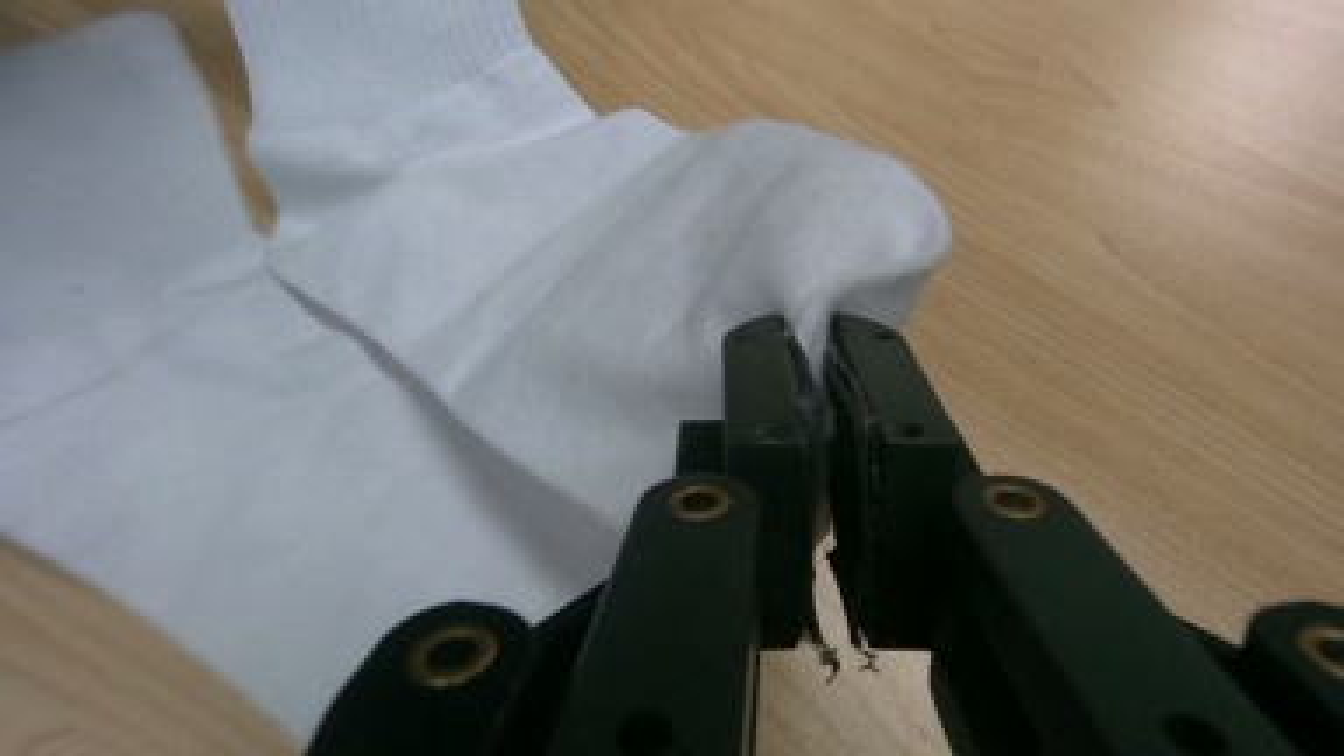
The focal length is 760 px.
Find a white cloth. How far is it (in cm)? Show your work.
Pixel: (330, 439)
Opposite edges: (152, 618), (545, 56)
Size in the image = √((545 − 152)² + (618 − 56)²) = 686 px
Actual size ≈ 16.0 cm
Depth = focal length × actual size / size in the image = 760 × 16.0 / 686 = 17.7 cm
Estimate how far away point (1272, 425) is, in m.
0.181
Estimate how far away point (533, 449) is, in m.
0.161
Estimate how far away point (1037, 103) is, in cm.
23.0
